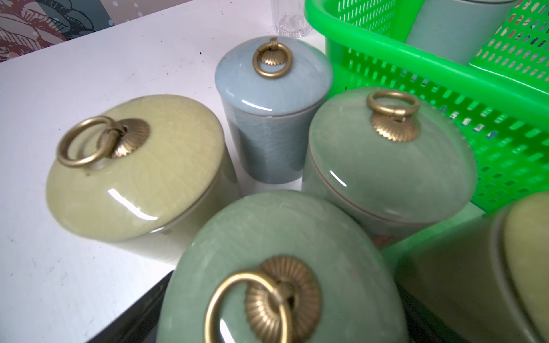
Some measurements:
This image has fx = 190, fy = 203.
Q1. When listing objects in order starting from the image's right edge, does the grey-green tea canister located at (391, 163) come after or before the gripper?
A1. Before

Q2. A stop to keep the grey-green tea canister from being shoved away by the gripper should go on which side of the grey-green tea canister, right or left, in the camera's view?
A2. Right

